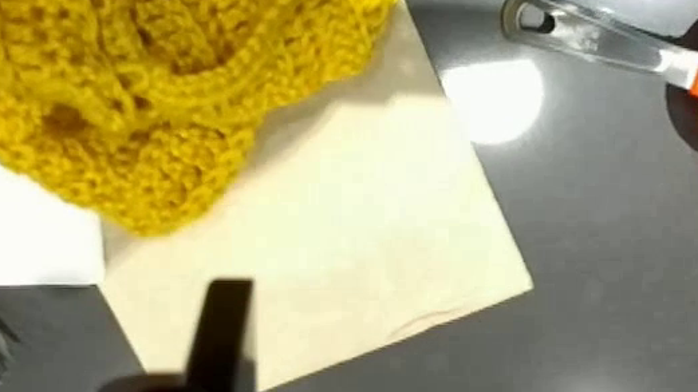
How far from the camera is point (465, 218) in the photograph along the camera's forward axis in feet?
1.273

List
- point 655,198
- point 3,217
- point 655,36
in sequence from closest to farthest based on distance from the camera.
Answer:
point 655,36
point 655,198
point 3,217

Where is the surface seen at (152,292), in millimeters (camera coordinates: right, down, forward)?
(-83, 41, 411)

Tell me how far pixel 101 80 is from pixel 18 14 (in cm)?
3.2

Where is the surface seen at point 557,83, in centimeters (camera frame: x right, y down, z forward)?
(7.8, -4.2, 36.8)

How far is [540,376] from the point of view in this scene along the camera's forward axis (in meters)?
0.409

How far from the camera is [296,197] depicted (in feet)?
1.284

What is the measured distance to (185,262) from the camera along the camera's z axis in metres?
0.405

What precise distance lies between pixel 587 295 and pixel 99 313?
20.4 cm

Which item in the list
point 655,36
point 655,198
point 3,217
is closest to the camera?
point 655,36

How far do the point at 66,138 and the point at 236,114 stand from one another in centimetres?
5.8

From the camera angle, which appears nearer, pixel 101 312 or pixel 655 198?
pixel 655 198

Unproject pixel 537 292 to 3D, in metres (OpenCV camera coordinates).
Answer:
(0.076, 0.039, 0.396)

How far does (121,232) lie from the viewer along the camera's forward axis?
40.3cm

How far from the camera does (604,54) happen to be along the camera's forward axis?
352 mm

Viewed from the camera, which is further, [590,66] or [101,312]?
[101,312]

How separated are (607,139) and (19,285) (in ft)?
0.823

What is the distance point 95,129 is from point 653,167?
0.678 ft

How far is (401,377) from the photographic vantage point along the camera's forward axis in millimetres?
415

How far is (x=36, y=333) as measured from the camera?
427 mm

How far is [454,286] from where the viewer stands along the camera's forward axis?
39.8 cm

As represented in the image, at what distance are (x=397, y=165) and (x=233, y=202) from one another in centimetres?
6.8
